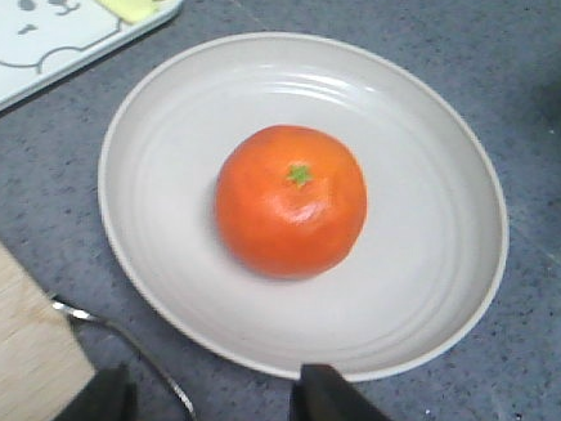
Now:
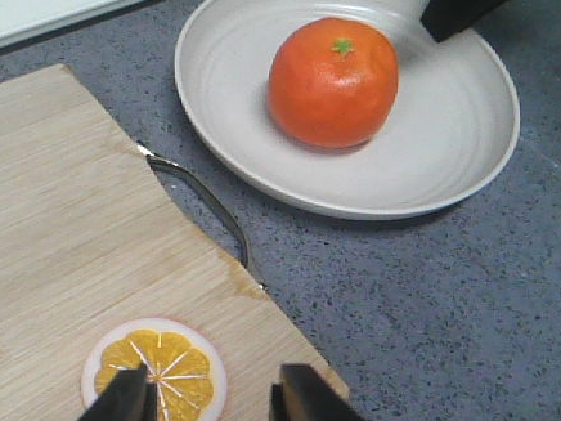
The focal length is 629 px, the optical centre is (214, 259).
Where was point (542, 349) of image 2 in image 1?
out of view
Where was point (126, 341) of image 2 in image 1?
out of view
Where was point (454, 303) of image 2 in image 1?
out of view
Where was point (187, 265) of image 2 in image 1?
out of view
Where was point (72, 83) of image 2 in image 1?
out of view
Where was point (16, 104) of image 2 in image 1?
out of view
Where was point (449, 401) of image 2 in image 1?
out of view
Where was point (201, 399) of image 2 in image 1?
out of view
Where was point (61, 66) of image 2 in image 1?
out of view
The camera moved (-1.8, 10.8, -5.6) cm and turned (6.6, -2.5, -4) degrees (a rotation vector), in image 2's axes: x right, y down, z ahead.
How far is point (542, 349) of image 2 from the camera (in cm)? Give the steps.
Match in image 1: out of view, so can't triangulate
Estimated depth ≈ 31.2 cm
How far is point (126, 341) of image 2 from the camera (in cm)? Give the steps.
Match in image 1: out of view, so can't triangulate
Estimated depth ≈ 26.2 cm
